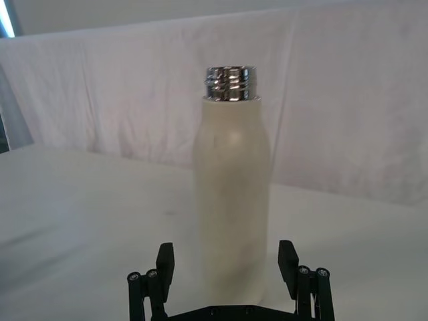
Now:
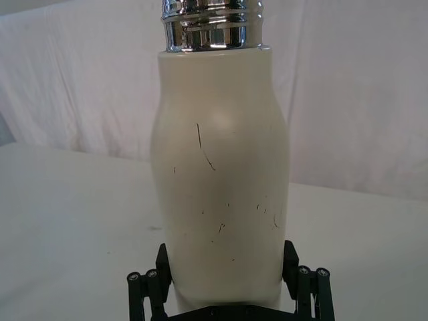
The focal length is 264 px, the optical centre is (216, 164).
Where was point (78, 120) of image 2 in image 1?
[97, 126]
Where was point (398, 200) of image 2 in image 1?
[358, 199]
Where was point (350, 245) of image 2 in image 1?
[317, 228]
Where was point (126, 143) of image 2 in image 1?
[139, 148]
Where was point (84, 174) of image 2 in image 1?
[105, 172]
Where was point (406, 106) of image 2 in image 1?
[365, 128]
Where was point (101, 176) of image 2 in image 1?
[119, 174]
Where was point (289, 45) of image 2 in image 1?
[279, 76]
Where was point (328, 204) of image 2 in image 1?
[305, 200]
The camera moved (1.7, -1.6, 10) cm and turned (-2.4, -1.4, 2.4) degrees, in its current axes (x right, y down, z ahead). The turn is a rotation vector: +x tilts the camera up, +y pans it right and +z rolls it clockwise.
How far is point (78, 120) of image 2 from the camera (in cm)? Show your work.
Same point in image 1: (97, 126)
Lens distortion: small
Without the rotation = (97, 126) rotated by (2.4, 1.4, -2.4) degrees = (102, 120)
Shift in x = 102 - 78 = 24 px
Pixels from centre = 102 - 216 = -114 px
Depth = (focal length * move right - pixels from centre * move ahead) / shift = (264 * 1.7 - (-114) * 10) / 24 = (448.8 - (-1140)) / 24 = 1588.8 / 24 = 66.2 cm
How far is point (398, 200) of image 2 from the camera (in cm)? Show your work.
Same point in image 1: (358, 199)
Lens distortion: small
Without the rotation = (358, 199) rotated by (2.4, 1.4, -2.4) degrees = (367, 182)
Shift in x = 367 - 398 = -31 px
Pixels from centre = 367 - 216 = 151 px
Depth = (focal length * move right - pixels from centre * move ahead) / shift = (264 * 1.7 - 151 * 10) / (-31) = (448.8 - 1510) / (-31) = -1061.2 / (-31) = 34.2 cm
